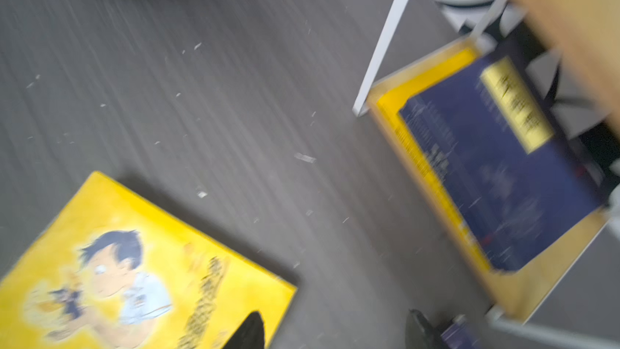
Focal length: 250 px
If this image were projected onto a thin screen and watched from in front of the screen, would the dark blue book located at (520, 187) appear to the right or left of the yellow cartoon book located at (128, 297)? right
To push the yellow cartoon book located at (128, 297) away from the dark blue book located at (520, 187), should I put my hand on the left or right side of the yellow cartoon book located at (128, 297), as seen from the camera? right
